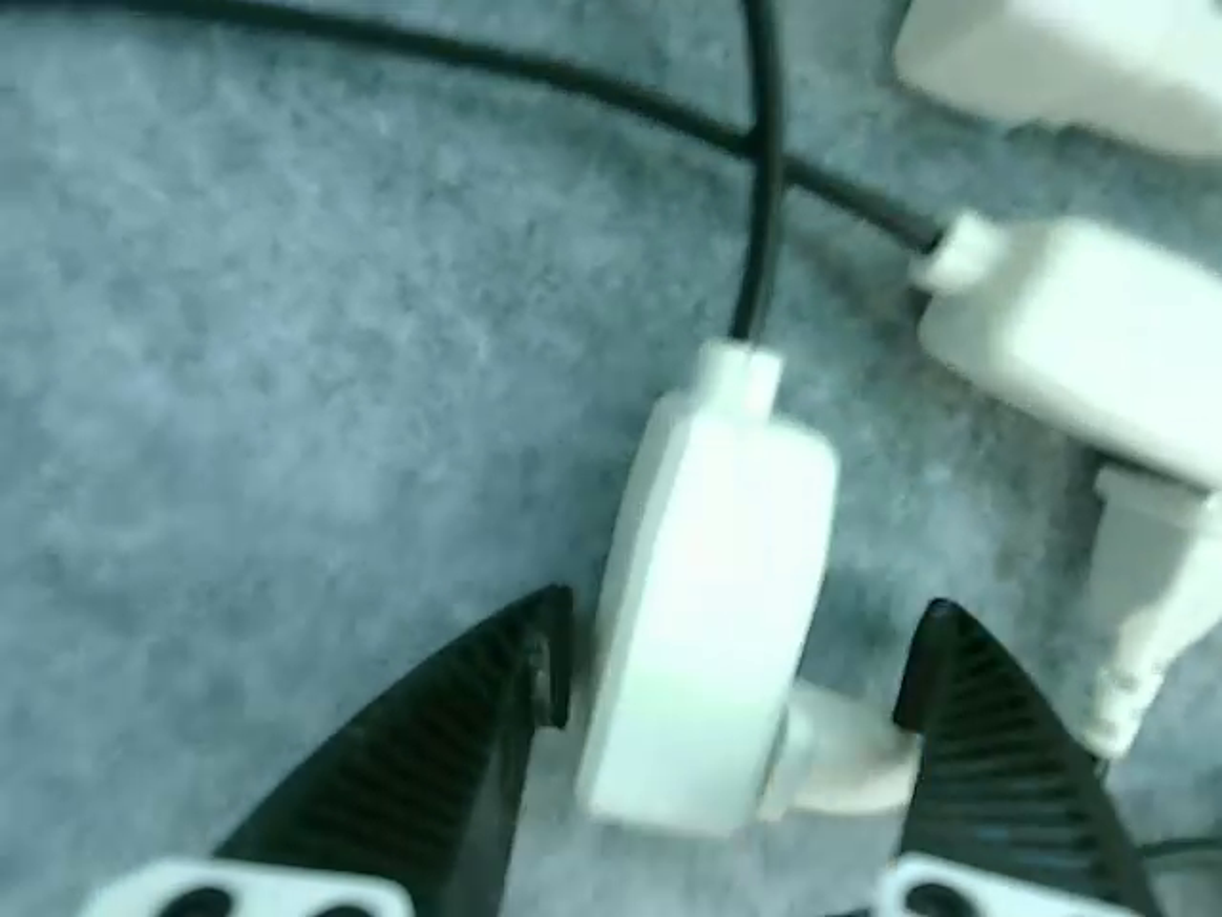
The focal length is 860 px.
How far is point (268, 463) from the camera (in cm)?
11.3
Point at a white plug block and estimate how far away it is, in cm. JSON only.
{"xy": [711, 572], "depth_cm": 9.4}
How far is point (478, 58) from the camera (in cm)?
10.1
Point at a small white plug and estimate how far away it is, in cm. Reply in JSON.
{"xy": [1146, 572], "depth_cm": 11.1}
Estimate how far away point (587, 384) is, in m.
0.12
